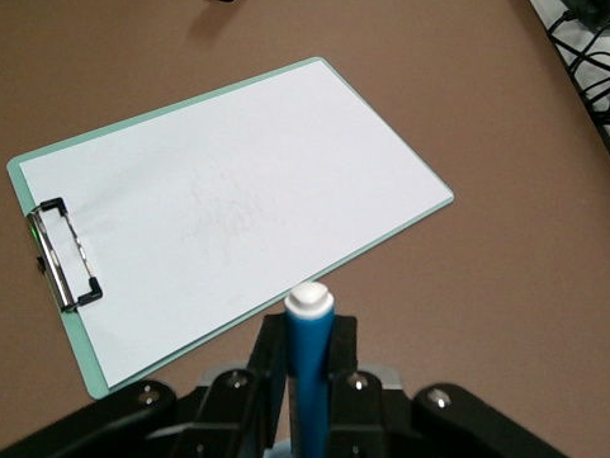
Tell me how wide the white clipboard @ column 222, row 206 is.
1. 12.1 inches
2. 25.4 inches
1. 12.1 inches
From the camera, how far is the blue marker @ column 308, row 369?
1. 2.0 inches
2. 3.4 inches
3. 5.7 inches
3. 5.7 inches
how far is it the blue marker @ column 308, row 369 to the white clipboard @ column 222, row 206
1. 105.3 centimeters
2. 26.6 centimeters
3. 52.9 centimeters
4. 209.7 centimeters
2. 26.6 centimeters
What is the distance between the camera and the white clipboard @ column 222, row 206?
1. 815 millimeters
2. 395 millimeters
2. 395 millimeters
